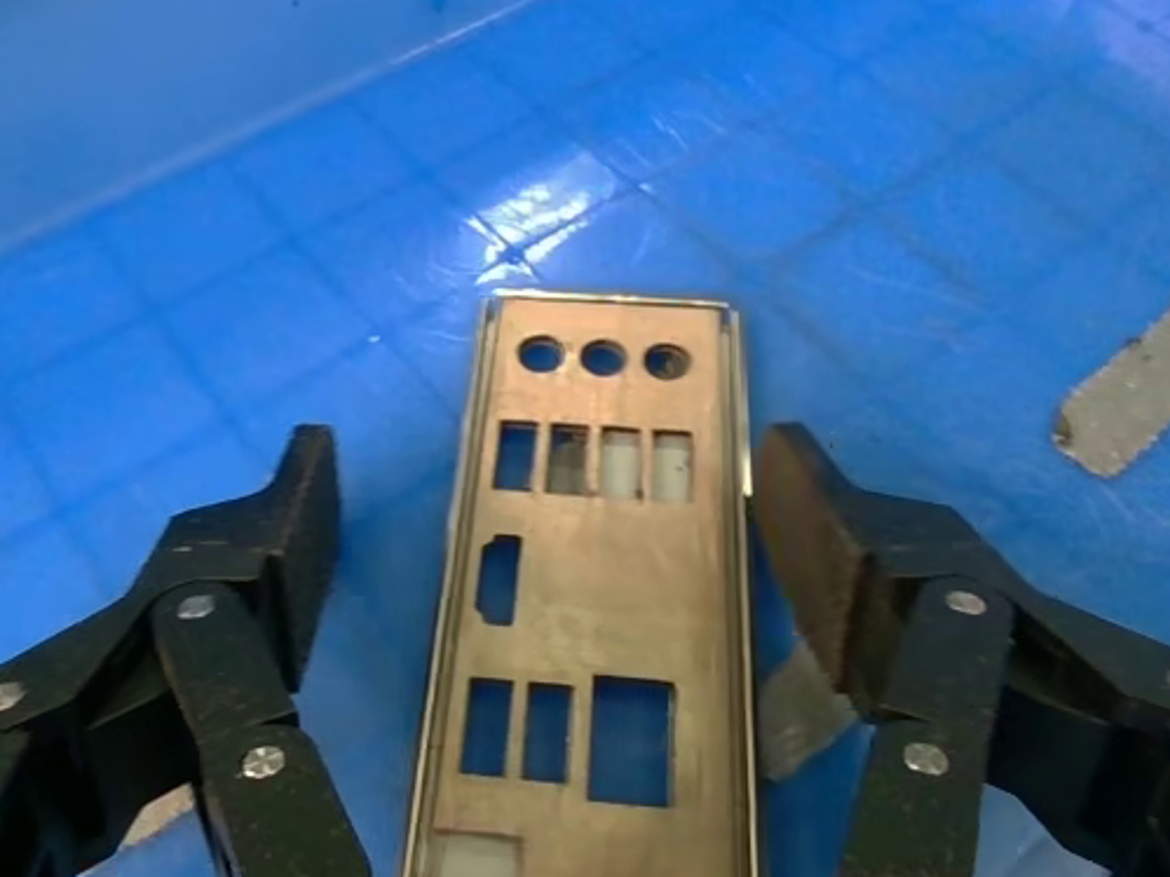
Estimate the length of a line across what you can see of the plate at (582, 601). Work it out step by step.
Actual span ≈ 5.5 cm
Edges: (442, 604), (749, 599)
Apparent span = √((749 - 442)² + (604 - 599)²) = 307 px
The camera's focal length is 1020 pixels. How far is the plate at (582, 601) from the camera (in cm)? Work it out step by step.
Depth = focal length × actual span / apparent span = 1020 × 5.5 / 307 = 18.3 cm
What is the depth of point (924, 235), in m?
0.238
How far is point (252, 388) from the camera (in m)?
0.226
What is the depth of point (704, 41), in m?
0.292
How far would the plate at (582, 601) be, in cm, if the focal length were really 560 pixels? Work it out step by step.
Depth = focal length × actual span / apparent span = 560 × 5.5 / 307 = 10.0 cm
